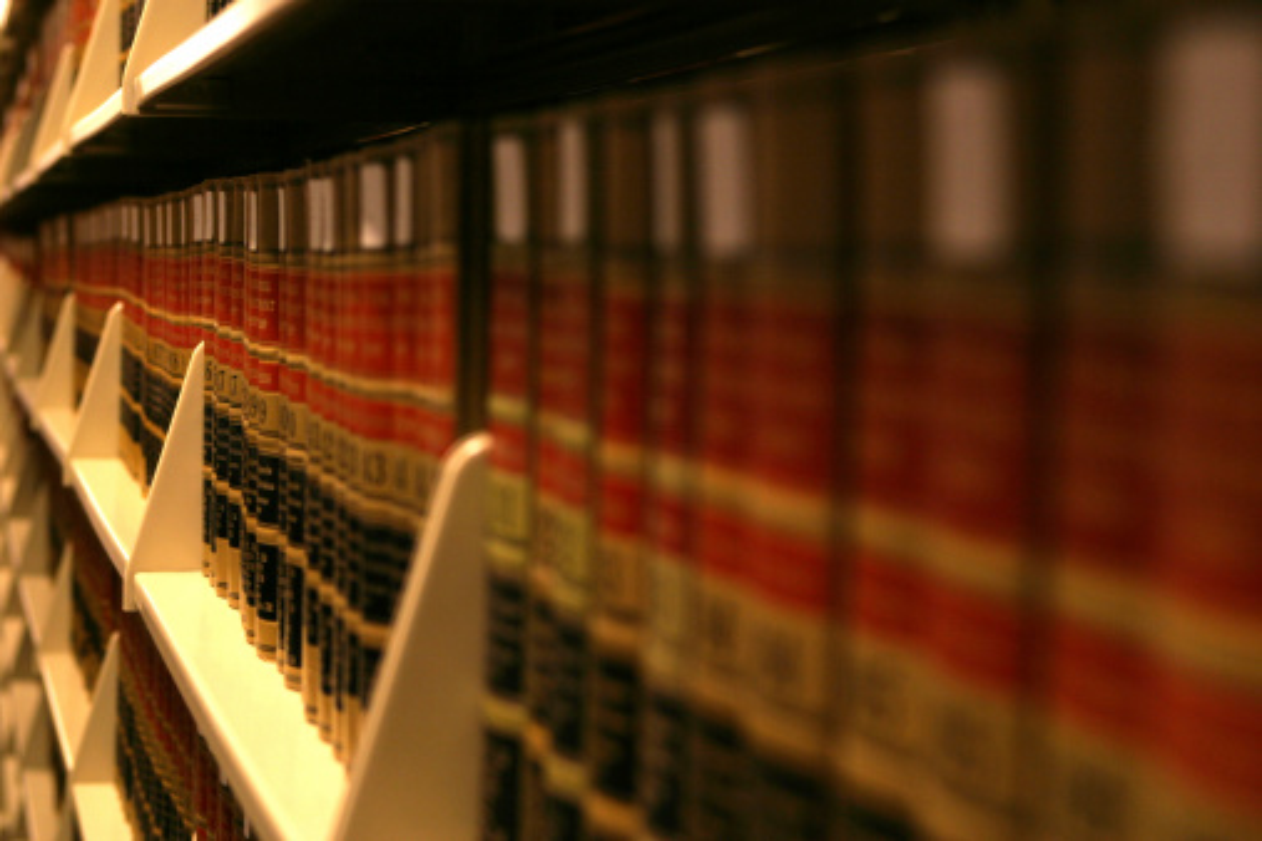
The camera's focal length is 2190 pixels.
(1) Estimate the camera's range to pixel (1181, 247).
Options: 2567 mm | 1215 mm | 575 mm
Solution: 575 mm
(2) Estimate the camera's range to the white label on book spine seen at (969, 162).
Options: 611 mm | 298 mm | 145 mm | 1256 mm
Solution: 611 mm
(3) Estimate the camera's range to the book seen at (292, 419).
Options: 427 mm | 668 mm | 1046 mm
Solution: 1046 mm
